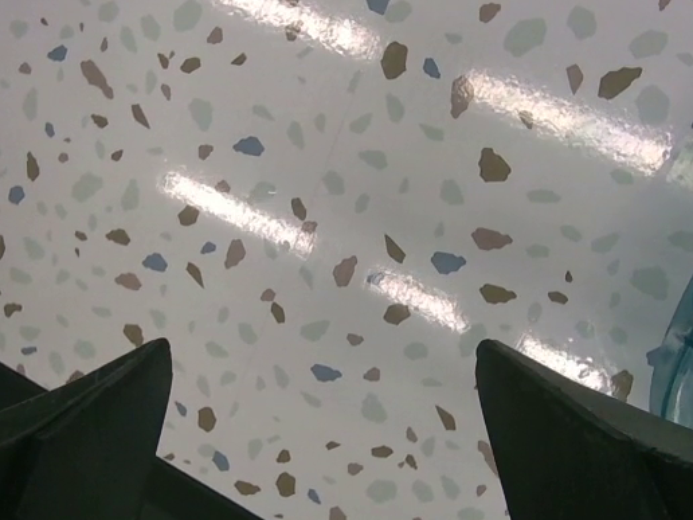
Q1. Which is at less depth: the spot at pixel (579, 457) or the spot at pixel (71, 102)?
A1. spot at pixel (579, 457)

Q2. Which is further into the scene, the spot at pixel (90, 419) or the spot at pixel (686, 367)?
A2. spot at pixel (686, 367)

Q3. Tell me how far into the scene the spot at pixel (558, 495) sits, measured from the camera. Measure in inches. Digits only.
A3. 3.9

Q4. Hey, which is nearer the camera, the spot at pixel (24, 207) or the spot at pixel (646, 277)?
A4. spot at pixel (646, 277)

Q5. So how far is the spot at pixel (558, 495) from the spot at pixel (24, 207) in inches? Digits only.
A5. 15.4

